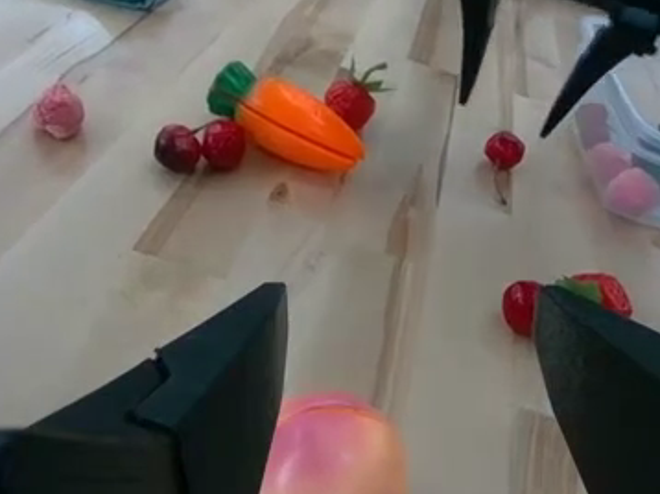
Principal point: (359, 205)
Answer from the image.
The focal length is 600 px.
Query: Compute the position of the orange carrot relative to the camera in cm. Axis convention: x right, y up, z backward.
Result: (-3.6, 4.4, -33.6)
